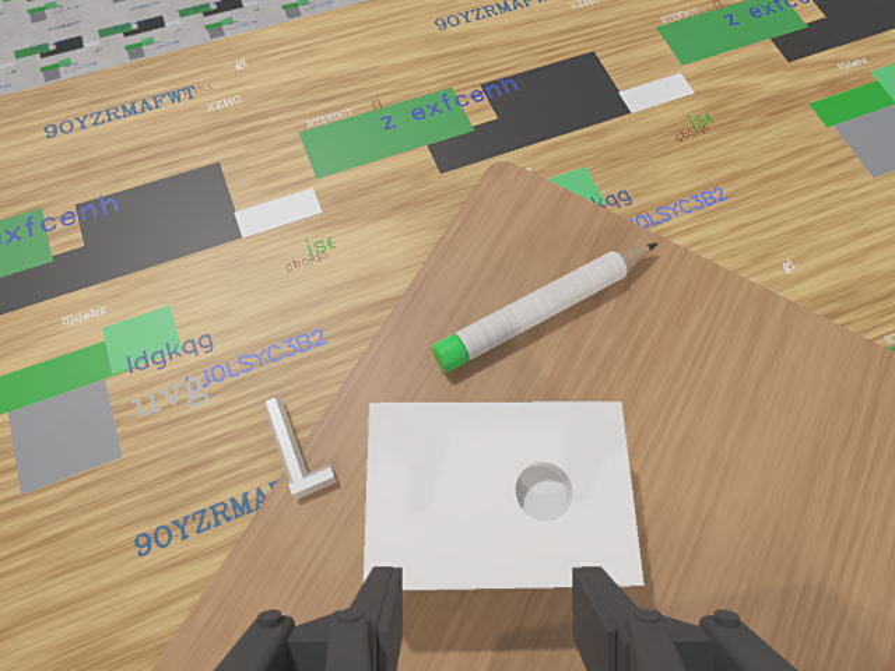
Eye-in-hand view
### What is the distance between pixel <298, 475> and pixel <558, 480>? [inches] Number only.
3.8

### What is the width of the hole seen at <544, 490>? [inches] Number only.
0.7

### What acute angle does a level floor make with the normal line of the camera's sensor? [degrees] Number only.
69

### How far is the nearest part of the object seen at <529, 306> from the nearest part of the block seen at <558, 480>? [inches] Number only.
0.8

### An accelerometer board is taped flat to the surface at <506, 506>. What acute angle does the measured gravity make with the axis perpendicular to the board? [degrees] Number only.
0

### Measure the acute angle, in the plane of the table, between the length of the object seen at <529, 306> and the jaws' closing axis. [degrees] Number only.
30

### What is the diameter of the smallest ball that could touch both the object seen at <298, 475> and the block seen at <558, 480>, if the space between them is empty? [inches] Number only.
0.6

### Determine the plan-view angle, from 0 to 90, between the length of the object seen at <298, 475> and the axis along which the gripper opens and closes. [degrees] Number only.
66

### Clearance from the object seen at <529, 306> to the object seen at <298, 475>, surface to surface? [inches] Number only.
2.3

